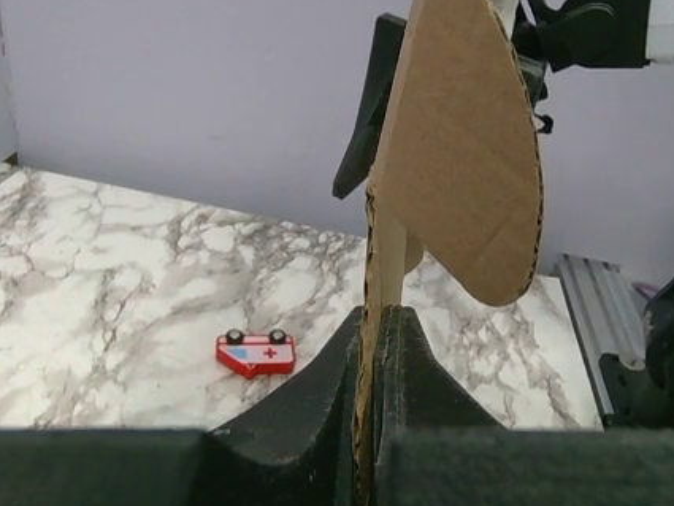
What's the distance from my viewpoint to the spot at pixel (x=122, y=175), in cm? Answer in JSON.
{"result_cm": 87}
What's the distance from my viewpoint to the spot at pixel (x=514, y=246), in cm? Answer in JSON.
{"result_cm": 11}
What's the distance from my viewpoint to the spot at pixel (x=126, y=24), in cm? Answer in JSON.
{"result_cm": 77}
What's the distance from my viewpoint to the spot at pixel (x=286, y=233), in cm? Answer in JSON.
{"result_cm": 79}
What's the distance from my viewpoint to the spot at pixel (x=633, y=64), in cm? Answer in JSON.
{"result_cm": 41}
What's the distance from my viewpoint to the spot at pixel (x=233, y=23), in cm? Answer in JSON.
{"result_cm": 74}
